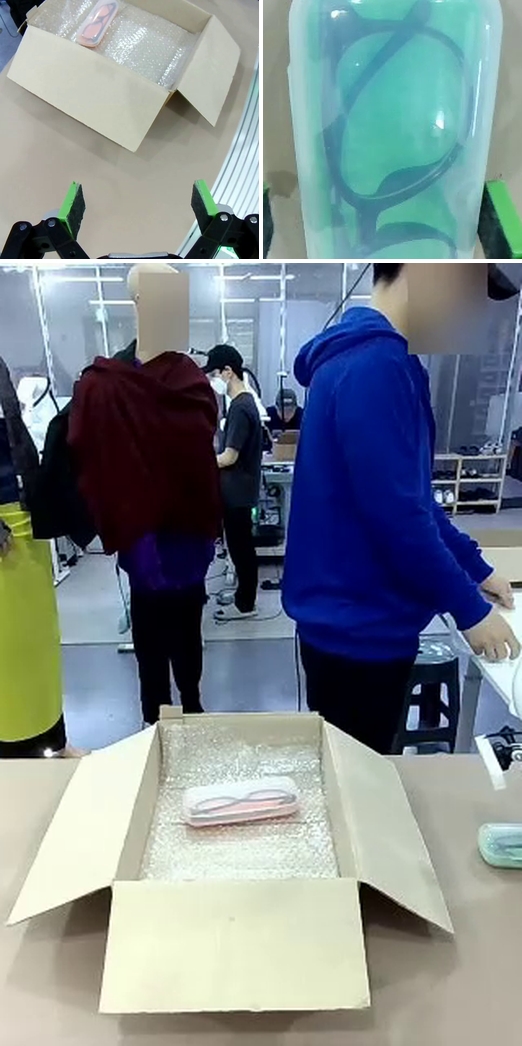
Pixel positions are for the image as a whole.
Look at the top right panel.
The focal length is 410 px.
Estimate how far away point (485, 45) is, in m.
0.13
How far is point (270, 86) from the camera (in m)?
0.14
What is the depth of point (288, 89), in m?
0.14
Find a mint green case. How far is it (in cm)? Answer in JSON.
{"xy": [393, 153], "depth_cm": 12.9}
